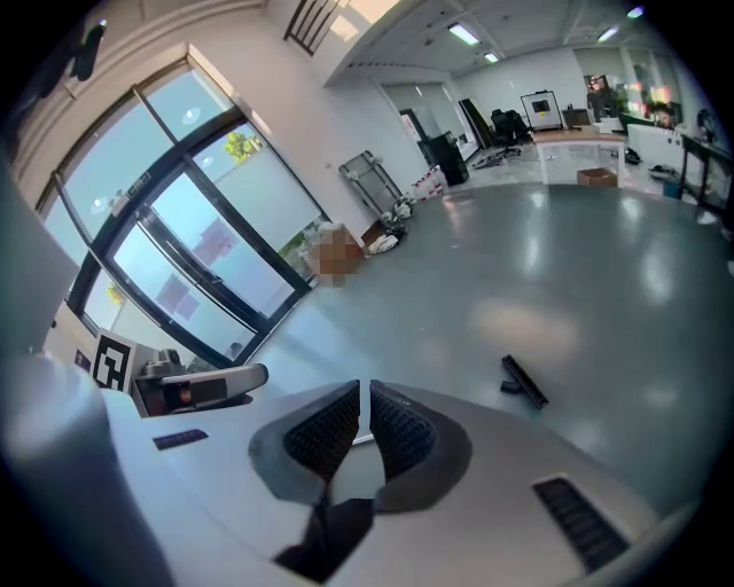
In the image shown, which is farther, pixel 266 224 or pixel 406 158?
pixel 406 158

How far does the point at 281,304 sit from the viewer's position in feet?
7.595

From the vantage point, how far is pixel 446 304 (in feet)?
3.283

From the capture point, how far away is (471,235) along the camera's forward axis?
4.222 ft

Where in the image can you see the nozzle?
(524, 382)

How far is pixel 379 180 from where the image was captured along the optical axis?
7.562ft

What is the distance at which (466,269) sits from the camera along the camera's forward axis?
42.62 inches

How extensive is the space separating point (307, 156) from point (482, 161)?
4.031m

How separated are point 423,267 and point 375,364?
2.803ft

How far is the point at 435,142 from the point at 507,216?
8.884 feet

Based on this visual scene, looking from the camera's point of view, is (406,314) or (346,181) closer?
(406,314)

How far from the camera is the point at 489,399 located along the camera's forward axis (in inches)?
21.65

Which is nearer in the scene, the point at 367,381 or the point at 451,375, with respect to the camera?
the point at 451,375

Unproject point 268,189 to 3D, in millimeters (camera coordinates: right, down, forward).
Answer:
(-1277, -1397, 1880)

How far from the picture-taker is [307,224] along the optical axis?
2.300m

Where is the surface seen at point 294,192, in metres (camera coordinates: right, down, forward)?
(-0.994, -1.435, 2.068)

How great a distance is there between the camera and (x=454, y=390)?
2.164 feet

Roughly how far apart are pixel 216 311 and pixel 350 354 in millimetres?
1938
